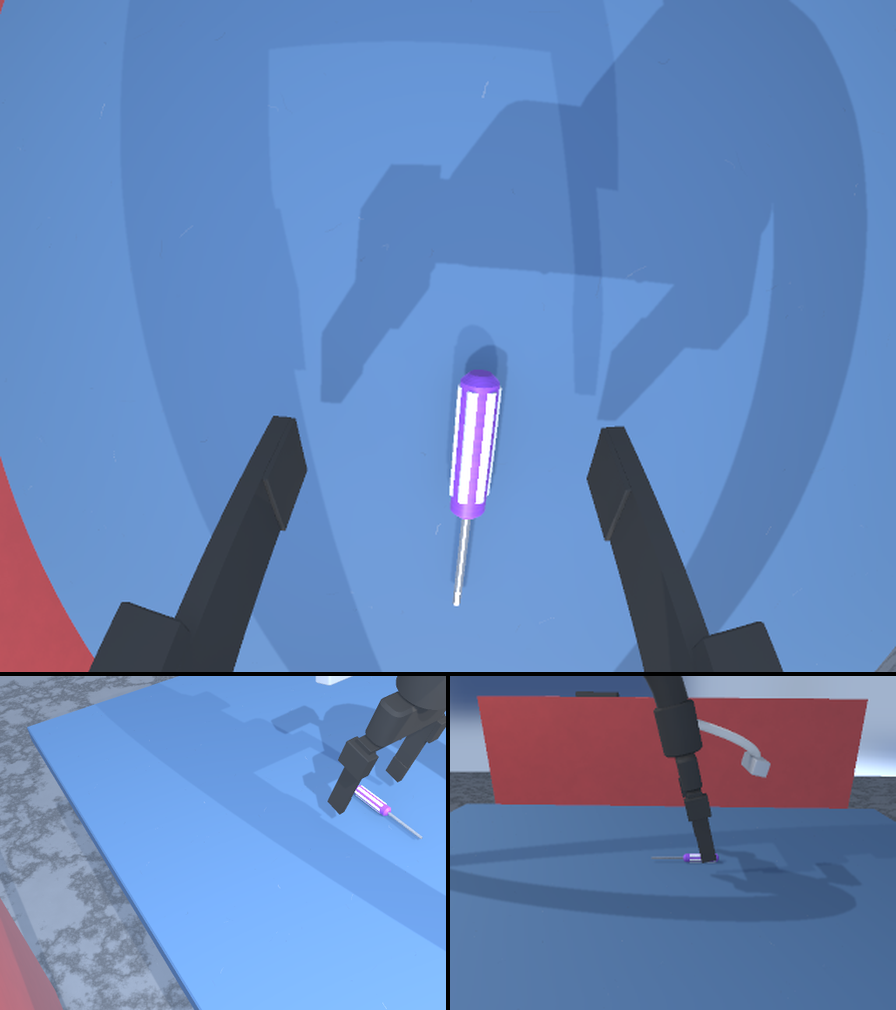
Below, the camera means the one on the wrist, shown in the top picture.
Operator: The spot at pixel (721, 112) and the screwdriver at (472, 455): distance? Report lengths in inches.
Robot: Approximately 6.4 in.
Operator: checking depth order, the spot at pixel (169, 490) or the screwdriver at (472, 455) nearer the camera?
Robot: The screwdriver at (472, 455).
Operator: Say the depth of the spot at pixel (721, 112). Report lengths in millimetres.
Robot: Approximately 131 mm.
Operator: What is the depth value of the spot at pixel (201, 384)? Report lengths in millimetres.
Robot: Approximately 168 mm.
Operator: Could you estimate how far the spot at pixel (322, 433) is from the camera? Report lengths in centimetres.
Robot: Approximately 16.9 cm.
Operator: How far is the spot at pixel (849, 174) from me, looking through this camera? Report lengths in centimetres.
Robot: Approximately 13.0 cm.
